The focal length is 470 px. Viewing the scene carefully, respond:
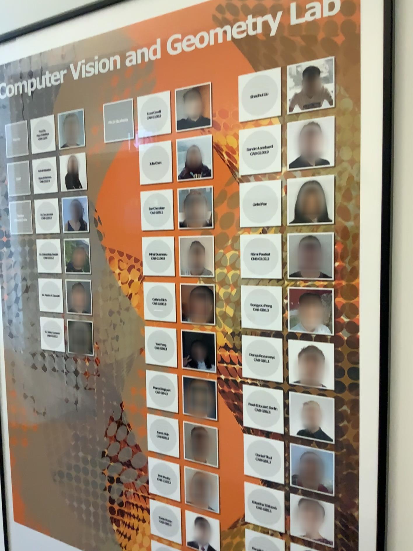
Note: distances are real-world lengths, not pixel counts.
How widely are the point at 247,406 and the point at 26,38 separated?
929 millimetres

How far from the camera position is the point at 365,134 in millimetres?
689

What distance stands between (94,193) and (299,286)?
0.47m

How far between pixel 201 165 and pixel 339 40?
293 mm

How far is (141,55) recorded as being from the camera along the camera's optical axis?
878 millimetres

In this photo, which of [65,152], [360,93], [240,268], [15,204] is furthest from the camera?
[15,204]

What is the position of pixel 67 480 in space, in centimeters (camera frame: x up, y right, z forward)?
(-47, -32, 107)

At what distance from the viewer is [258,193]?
0.78 m

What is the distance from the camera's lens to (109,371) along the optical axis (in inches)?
38.6

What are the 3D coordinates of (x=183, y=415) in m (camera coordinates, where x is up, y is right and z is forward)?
(-0.27, -0.04, 0.89)

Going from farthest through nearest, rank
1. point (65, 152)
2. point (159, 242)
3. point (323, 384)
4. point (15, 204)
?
point (15, 204)
point (65, 152)
point (159, 242)
point (323, 384)

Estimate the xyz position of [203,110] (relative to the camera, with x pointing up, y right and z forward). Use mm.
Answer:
(291, -5, 822)

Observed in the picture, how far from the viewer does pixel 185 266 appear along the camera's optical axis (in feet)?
2.85

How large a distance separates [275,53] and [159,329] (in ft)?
1.73

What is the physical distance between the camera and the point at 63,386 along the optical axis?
1.05m

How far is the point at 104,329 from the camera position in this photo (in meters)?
0.98

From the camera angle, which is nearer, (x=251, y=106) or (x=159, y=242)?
(x=251, y=106)

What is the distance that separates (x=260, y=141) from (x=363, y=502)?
600 mm

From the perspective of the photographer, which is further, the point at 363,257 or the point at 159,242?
the point at 159,242

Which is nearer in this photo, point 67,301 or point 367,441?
point 367,441

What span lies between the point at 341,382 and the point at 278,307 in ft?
0.51

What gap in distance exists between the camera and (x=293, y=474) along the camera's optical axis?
2.61ft

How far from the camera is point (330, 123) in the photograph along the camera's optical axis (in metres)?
0.72
